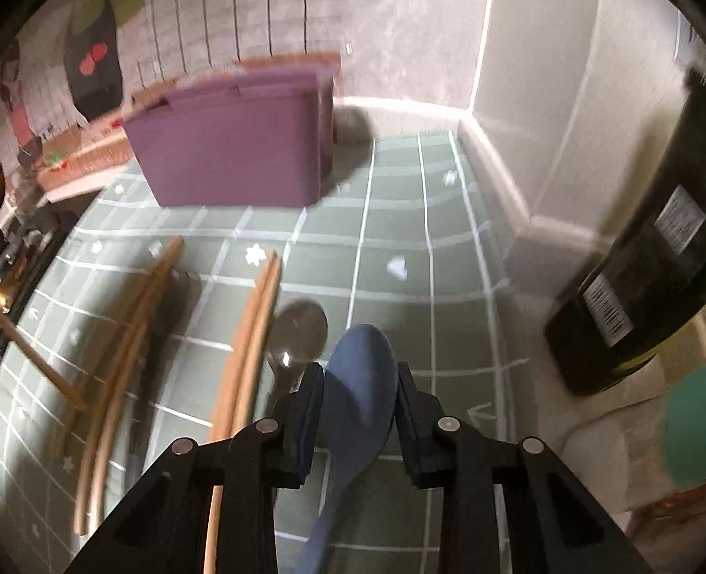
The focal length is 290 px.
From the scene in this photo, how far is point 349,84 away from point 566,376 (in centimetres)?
33.6

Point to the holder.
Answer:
(233, 148)

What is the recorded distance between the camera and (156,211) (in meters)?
0.239

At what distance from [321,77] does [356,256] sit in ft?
0.443

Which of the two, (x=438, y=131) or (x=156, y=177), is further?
(x=438, y=131)

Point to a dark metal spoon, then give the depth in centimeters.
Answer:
(296, 337), 15.8 centimeters

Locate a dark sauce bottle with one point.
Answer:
[647,279]

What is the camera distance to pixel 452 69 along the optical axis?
22.9cm

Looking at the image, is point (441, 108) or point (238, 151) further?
point (441, 108)

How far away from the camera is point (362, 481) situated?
0.110 meters

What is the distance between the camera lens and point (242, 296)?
0.174m

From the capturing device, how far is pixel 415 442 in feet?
0.224

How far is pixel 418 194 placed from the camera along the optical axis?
0.233m

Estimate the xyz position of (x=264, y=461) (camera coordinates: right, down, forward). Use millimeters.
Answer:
(-23, 45, 62)

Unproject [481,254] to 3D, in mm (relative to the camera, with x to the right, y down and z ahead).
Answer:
(83, -21, 173)

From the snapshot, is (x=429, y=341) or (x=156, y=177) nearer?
(x=429, y=341)

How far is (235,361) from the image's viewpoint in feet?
0.470

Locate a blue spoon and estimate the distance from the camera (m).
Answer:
[361,376], 0.101 m

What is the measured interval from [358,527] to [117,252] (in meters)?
0.289

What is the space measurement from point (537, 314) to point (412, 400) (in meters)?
0.139

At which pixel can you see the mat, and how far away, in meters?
(405, 223), 0.214 meters

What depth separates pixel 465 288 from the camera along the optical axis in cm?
16.8
